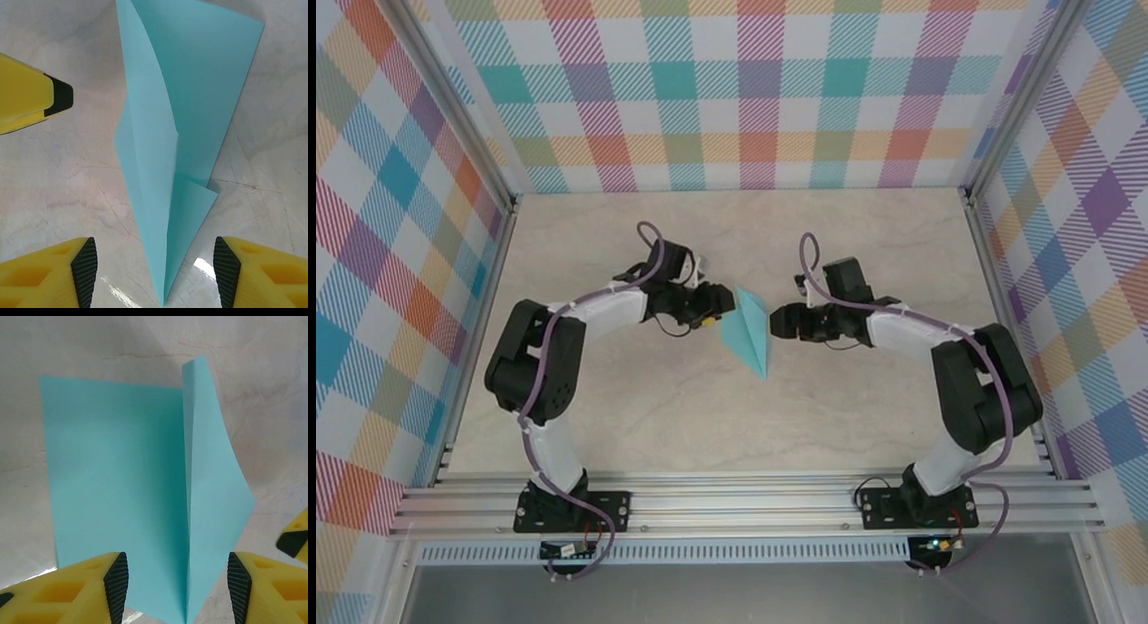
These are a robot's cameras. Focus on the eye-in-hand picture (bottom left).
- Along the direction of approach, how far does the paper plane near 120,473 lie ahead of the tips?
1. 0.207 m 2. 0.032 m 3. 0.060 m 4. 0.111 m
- 3.
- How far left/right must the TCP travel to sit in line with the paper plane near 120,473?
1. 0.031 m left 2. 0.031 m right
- 1.
